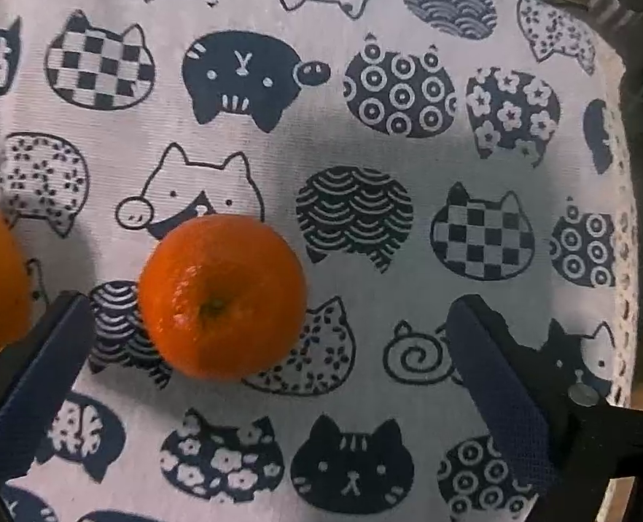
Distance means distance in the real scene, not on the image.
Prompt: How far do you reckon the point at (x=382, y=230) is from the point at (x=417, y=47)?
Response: Close to 6.7 cm.

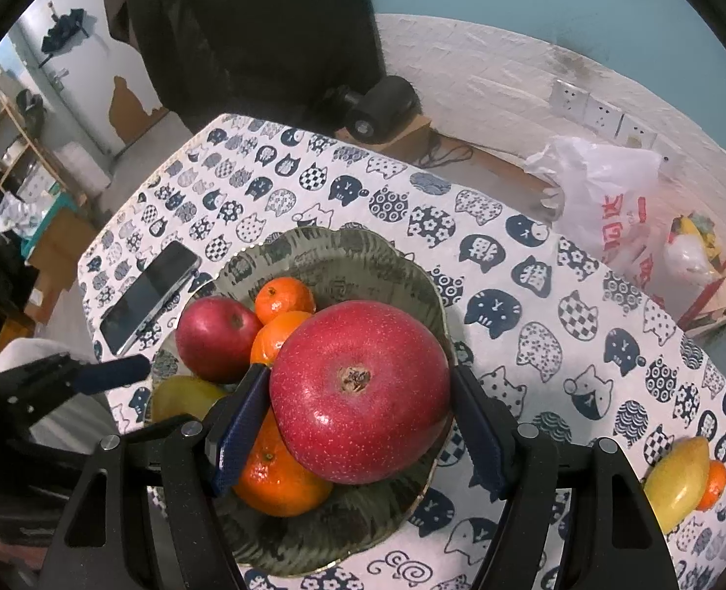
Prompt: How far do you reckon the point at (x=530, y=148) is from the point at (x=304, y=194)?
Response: Close to 64.7 cm.

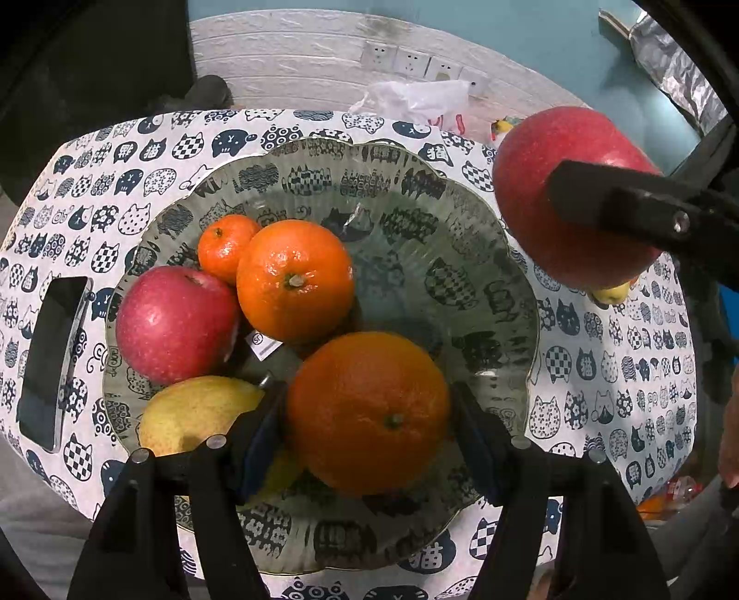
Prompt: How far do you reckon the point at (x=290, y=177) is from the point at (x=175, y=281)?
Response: Close to 12.8 cm.

